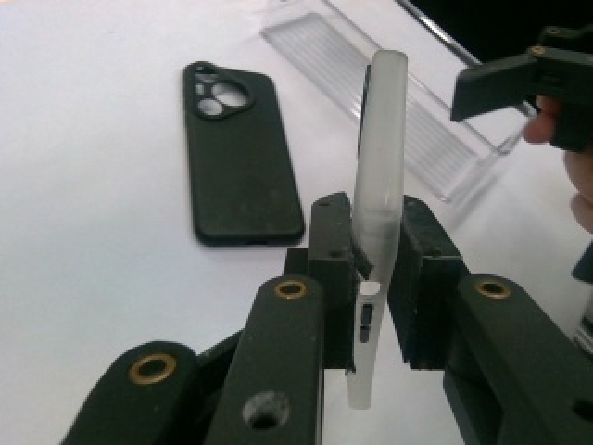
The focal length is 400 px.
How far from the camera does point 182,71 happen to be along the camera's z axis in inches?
13.19

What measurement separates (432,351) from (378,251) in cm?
2.3

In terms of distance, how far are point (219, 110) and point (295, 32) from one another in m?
0.157

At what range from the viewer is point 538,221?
38.5cm

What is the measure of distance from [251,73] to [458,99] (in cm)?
20.9

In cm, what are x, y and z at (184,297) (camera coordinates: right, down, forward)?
(-6.6, 4.5, 24.3)

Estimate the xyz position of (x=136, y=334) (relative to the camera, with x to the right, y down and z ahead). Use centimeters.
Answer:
(-8.7, 6.1, 22.5)

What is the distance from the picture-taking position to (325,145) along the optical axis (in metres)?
0.345

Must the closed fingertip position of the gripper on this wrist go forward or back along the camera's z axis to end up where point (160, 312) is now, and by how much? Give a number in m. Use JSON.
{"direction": "forward", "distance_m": 0.123}

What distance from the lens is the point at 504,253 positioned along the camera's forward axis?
348mm

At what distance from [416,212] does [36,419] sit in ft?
0.666

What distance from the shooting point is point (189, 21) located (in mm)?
370

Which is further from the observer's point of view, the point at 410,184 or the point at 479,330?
the point at 410,184

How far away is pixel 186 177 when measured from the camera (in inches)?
11.23

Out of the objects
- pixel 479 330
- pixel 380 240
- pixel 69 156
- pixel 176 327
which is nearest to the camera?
pixel 479 330

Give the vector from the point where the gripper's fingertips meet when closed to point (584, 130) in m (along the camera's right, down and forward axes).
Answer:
(0.127, -0.053, 0.079)

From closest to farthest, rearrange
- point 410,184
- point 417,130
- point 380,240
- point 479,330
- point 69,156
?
point 479,330 < point 380,240 < point 69,156 < point 410,184 < point 417,130

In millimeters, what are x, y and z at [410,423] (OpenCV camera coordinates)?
(71, 125, 245)

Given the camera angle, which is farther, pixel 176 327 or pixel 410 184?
pixel 410 184

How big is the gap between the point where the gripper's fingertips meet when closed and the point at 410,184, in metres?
0.258

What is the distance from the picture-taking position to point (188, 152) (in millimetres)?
290

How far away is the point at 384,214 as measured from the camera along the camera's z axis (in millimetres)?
84

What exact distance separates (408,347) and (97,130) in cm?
27.1

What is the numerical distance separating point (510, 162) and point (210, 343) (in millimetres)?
364

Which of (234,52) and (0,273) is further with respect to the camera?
(234,52)

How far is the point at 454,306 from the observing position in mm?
72

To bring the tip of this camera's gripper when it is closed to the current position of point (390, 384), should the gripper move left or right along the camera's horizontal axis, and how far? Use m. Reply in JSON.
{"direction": "right", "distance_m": 0.042}
